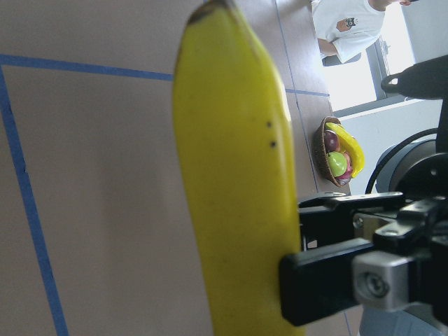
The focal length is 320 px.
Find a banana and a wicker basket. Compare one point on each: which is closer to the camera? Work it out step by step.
Banana: at (232, 119), depth ≈ 9.3 cm
Wicker basket: at (319, 154), depth ≈ 98.1 cm
Comparison: 9.3 < 98.1
Answer: banana
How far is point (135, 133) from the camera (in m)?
0.411
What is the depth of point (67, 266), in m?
0.312
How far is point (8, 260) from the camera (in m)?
0.271
